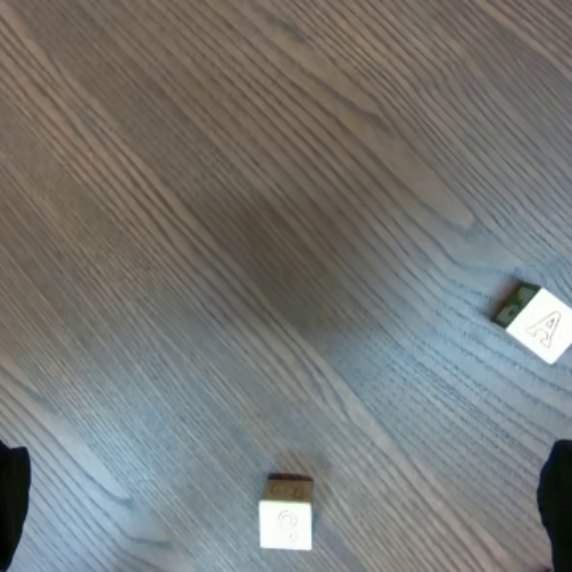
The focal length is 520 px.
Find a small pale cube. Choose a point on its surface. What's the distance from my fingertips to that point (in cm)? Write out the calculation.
Where the fingertips would meet: pixel (258, 470), depth ~ 9.5 cm
Small pale cube: pixel (285, 506), depth ~ 30.3 cm
Ahead = object depth - fingertip depth = 30.3 - 9.5 = 20.8 cm
Right of the fingertips ~ 1.4 cm
Down from the fingertips ~ 9.4 cm
Total distance = sqrt(ahead**2 + right**2 + down**2) = sqrt(20.8**2 + 1.4**2 + 9.4**2) = 22.9 cm
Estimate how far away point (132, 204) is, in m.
0.332
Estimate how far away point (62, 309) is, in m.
0.346
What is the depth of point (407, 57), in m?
0.301
